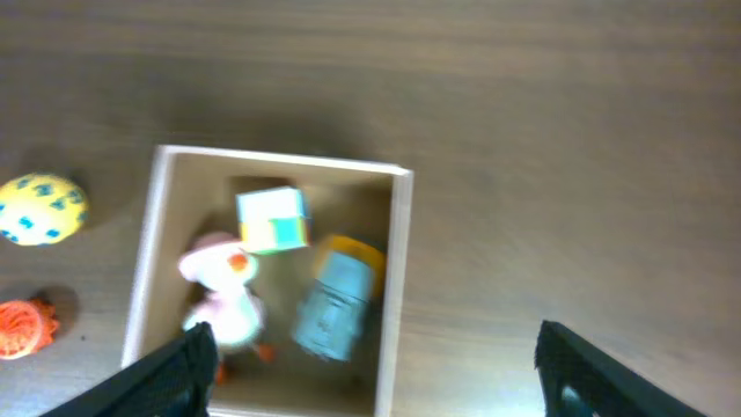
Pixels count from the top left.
Question: To put the colourful cube located at (273,225) on the opposite side of the small orange toy located at (29,324) in the camera's view, should it be moved right or left?
a. right b. left
Answer: b

Question: In the camera image, does the colourful cube located at (273,225) fail to be on the gripper's left?
a. yes b. no
Answer: b

